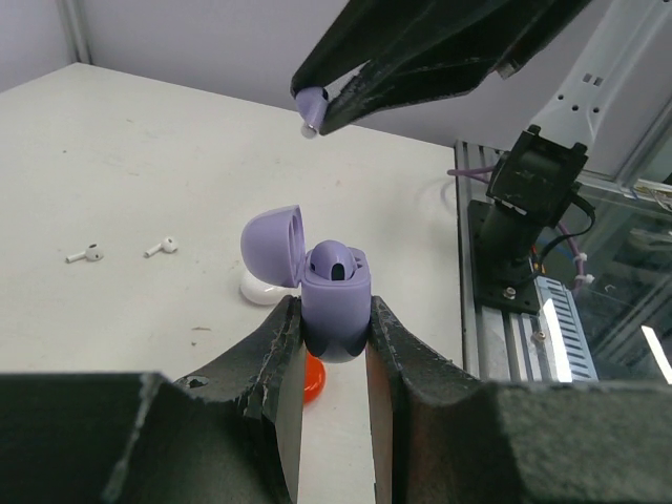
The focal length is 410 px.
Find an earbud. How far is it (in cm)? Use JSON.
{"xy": [169, 246], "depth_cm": 41.7}
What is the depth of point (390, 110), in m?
0.74
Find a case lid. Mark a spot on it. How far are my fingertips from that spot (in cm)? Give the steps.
Where the fingertips would meet: pixel (336, 306), depth ≈ 14.9 cm
Case lid: pixel (271, 240), depth ≈ 11.5 cm
Forward = object depth - fingertip depth = 11.5 - 14.9 = -3.4 cm
Right of the fingertips ≈ -1.8 cm
Down from the fingertips ≈ -2.2 cm
Straight-line distance = √(forward² + right² + down²) = √((-3.4)² + (-1.8)² + (-2.2)²) = 4.4 cm
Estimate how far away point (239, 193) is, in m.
0.52
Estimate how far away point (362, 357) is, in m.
0.36
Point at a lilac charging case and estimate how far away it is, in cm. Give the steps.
Pixel: (332, 273)
Edge pixels: (269, 212), (366, 341)
Apparent size = √((366 - 269)² + (341 - 212)²) = 161 px
True size ≈ 4.8 cm
Distance from the camera = focal length · true size / apparent size = 410 · 4.8 / 161 = 12.2 cm
